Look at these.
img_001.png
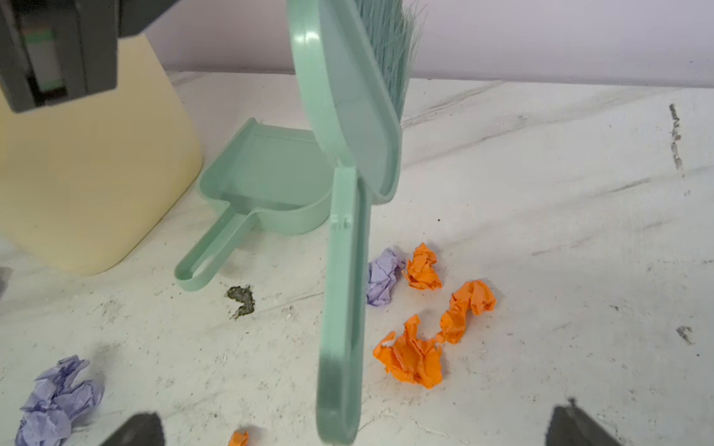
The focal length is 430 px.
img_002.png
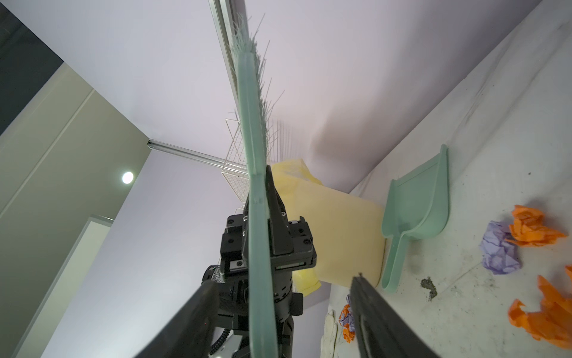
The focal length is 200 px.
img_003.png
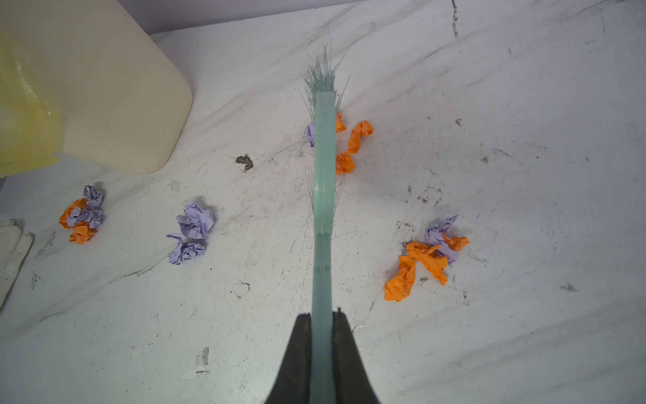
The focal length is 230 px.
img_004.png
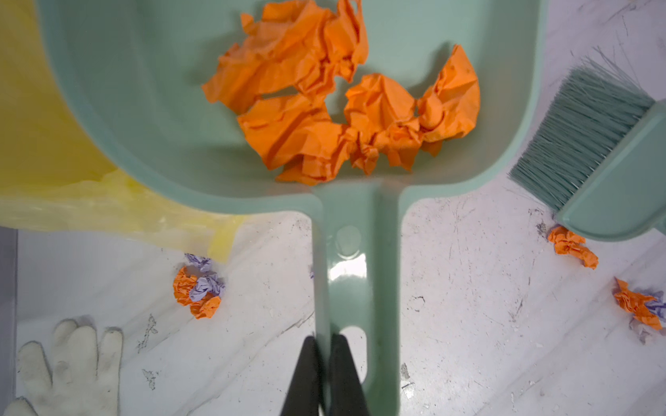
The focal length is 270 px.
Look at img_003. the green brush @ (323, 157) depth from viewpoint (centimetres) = 9.8
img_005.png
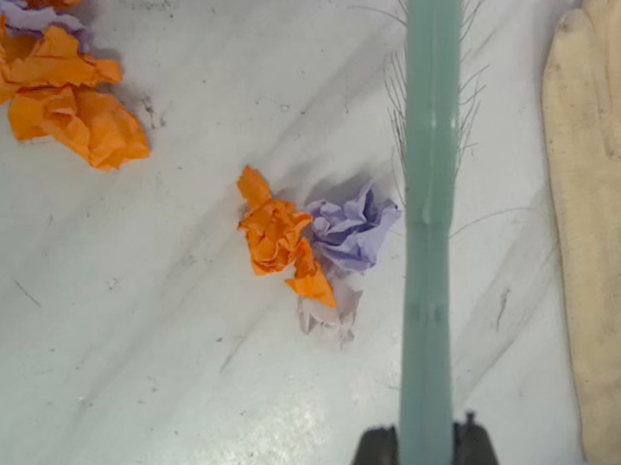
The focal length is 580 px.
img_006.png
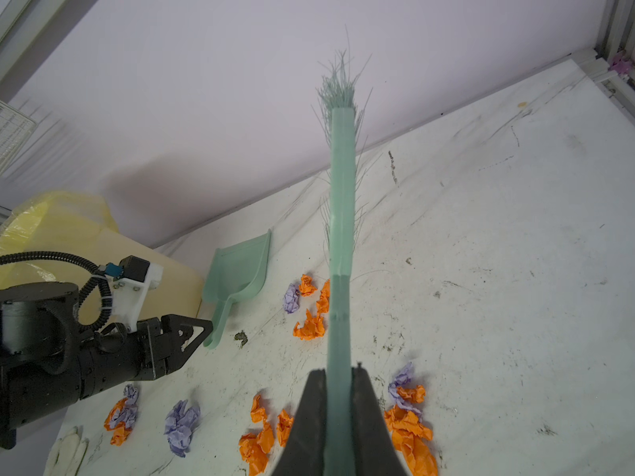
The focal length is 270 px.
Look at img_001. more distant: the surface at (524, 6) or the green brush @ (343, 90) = surface at (524, 6)
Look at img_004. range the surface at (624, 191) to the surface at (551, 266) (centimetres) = 20.1
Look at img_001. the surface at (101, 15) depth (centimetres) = 9.0
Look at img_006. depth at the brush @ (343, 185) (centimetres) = 10.1
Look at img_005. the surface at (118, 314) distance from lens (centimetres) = 27.0
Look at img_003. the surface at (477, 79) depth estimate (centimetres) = 30.6
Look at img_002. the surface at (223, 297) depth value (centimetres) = 24.8
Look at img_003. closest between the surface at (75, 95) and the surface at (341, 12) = surface at (75, 95)
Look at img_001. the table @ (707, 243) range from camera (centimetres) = 29.9
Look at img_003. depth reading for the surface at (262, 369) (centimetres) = 26.7
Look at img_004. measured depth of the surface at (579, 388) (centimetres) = 37.6
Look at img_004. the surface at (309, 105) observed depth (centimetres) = 9.3
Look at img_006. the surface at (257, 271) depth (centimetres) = 47.6
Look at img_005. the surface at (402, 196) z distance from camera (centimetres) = 27.8
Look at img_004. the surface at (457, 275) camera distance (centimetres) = 39.1
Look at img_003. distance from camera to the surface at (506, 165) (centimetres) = 27.1
